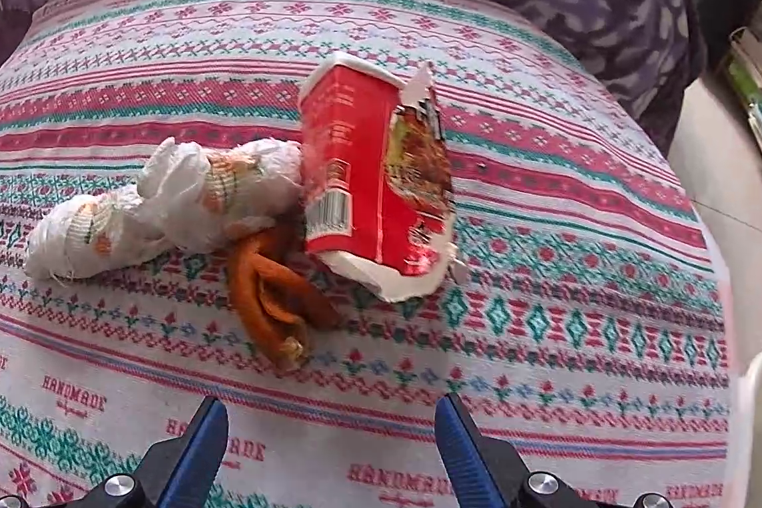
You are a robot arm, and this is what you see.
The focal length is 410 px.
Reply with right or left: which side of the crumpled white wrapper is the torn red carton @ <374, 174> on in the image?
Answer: right
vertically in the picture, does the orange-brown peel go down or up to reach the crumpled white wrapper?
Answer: up
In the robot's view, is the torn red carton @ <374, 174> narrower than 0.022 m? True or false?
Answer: false
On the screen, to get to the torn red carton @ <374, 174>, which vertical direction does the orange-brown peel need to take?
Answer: up
